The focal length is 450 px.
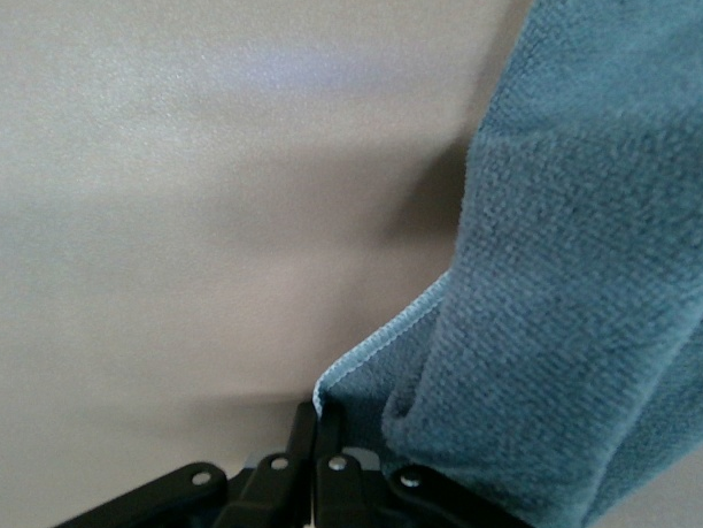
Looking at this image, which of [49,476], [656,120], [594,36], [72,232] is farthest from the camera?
[49,476]

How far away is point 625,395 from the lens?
100 millimetres

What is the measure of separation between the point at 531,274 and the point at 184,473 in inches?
3.83

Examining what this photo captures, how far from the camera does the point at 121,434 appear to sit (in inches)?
6.20

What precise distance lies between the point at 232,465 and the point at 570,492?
112 millimetres

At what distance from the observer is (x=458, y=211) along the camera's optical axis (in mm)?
138

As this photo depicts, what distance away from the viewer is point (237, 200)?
0.450ft

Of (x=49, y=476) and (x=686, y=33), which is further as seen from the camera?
(x=49, y=476)

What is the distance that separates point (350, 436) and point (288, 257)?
2.56 inches

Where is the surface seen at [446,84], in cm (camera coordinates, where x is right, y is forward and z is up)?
(2.7, 12.9, 5.2)

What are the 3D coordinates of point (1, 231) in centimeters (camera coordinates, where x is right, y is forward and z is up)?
(-11.1, 14.0, 1.0)

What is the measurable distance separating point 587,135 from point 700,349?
7.4 cm

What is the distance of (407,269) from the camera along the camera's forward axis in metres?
0.14

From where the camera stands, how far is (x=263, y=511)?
9.1cm

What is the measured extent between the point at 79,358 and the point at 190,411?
0.04 meters

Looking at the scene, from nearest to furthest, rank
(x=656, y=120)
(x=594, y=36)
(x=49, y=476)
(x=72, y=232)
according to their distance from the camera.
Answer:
(x=656, y=120)
(x=594, y=36)
(x=72, y=232)
(x=49, y=476)

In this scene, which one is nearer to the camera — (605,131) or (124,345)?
(605,131)

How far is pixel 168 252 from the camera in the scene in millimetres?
141

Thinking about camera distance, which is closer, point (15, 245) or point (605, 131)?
point (605, 131)

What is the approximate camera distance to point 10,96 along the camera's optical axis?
0.13 metres

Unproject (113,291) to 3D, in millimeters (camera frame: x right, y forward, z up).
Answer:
(-78, 145, -9)

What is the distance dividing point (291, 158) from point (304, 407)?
0.273 ft

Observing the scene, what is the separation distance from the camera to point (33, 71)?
0.13 meters
